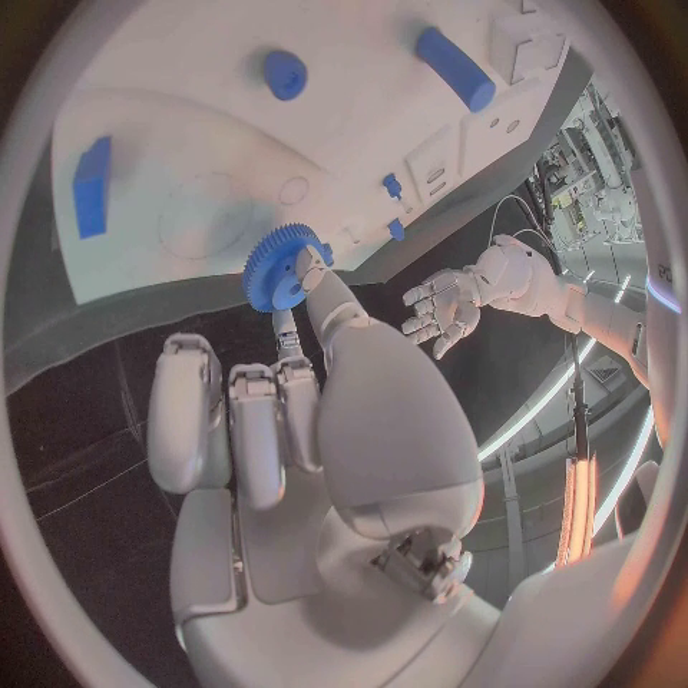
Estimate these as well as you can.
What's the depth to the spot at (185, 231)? 95 millimeters
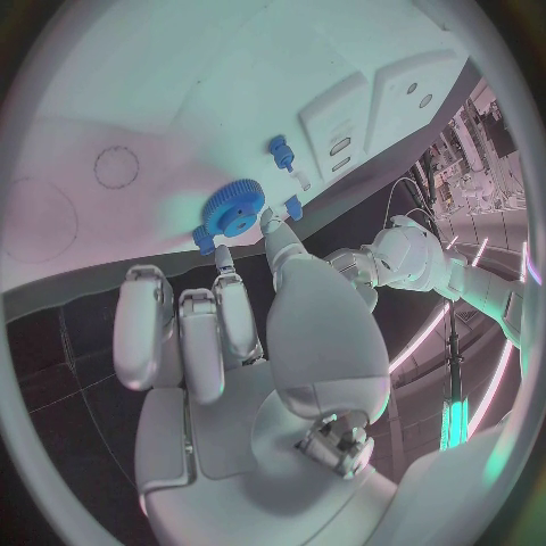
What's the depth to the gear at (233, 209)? 126 millimeters
